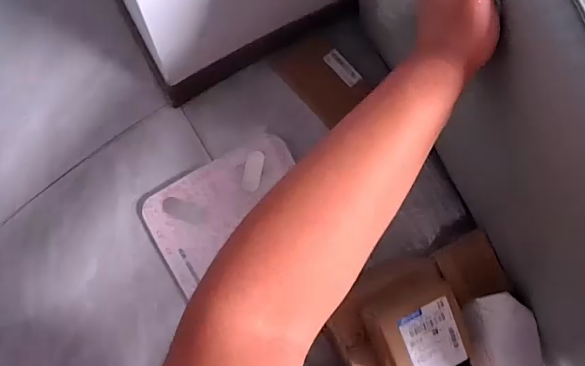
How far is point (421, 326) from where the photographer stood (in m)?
0.496

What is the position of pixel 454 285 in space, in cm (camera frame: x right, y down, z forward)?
(23.8, 15.0, 58.1)

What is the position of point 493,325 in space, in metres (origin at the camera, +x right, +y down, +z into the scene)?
(0.280, 0.197, 0.522)

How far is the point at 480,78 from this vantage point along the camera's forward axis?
13.50 inches

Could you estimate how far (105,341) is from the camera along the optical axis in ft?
2.272

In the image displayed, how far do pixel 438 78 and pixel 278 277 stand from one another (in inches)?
7.28

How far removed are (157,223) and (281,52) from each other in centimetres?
38.8

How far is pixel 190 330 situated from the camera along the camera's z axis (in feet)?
0.887

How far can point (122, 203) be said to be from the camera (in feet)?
2.317

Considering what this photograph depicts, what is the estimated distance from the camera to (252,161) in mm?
724

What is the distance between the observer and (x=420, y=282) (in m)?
0.574

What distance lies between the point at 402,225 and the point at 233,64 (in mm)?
417

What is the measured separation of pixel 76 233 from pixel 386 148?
60.5 centimetres

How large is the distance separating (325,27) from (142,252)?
0.537 meters

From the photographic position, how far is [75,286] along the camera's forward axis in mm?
676

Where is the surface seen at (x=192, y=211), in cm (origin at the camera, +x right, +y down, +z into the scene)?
(-16.9, 4.5, 70.1)

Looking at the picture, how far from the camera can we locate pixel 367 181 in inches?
11.50
